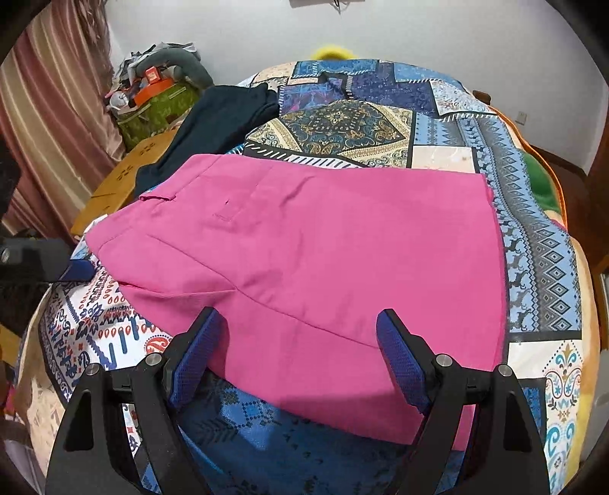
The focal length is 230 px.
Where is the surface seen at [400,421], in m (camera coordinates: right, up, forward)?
(0.047, -0.077, 0.079)

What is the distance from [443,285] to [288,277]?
0.105m

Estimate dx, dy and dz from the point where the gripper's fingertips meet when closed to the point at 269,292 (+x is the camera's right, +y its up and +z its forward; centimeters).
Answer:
(-1.7, 1.4, 0.1)

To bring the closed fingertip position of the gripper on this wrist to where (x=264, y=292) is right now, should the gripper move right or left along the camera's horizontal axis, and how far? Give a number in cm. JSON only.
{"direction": "left", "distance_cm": 1.9}

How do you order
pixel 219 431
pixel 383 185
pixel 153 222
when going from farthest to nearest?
pixel 383 185, pixel 153 222, pixel 219 431

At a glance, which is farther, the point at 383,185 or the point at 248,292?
the point at 383,185

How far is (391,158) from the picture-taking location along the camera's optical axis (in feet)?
0.921

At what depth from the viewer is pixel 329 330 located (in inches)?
4.58

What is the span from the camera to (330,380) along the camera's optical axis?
95 mm

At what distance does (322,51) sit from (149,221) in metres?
1.432

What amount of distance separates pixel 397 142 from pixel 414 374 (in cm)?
32.4

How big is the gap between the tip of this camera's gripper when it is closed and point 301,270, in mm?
31

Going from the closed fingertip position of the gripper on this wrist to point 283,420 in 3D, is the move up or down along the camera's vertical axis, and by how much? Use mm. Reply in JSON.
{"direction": "down", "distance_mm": 38}

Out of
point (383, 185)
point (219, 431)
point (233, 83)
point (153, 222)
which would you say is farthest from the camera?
point (233, 83)

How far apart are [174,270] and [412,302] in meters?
0.146

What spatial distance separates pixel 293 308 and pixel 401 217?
12.1 centimetres

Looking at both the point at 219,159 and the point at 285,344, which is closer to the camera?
the point at 285,344

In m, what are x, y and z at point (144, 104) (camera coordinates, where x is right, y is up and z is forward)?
(-0.991, 0.956, 1.060)

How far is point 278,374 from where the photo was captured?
0.096 m

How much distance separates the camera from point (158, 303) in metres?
0.108

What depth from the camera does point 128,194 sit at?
523mm

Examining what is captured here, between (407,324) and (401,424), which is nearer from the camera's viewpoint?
(401,424)

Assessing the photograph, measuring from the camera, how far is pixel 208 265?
0.134 meters

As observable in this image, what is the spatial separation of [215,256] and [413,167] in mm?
256

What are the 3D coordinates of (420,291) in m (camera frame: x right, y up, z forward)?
(0.079, -0.025, 0.136)

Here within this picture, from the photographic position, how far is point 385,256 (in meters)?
0.156

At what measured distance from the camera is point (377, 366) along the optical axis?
0.100 metres
